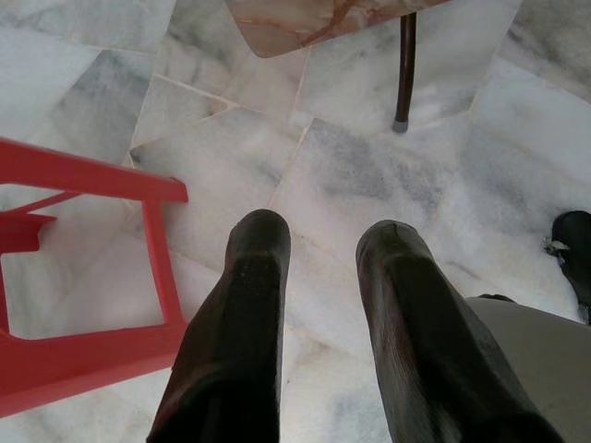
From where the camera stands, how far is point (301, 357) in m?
0.639

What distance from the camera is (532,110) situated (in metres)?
0.615

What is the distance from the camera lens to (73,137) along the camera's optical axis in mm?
779

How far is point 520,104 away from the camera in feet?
2.033

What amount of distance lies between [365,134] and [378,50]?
159 mm

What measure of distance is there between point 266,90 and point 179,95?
7.07 inches

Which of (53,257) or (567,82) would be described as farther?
(53,257)

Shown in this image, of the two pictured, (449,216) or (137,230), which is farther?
(137,230)

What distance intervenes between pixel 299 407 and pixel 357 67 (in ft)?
1.984

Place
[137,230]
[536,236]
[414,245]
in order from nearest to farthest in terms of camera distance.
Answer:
1. [414,245]
2. [536,236]
3. [137,230]

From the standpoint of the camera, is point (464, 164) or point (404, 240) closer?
point (404, 240)

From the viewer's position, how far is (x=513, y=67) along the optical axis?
0.628 metres

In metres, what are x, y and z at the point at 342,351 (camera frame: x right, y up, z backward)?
(0.069, -0.211, -0.628)

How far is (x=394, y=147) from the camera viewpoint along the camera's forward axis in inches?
25.63

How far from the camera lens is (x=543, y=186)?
23.58 inches

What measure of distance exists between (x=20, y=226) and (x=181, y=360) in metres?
0.841

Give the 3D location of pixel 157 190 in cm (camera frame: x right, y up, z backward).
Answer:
(-24.0, 5.7, -62.4)

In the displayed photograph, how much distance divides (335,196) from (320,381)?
316mm

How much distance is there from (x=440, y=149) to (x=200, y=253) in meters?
0.463

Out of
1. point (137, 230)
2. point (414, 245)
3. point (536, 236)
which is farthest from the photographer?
point (137, 230)

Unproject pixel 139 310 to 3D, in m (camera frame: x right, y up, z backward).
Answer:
(-0.302, -0.161, -0.701)

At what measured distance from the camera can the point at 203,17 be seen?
29.64 inches

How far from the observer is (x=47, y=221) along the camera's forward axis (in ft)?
2.503
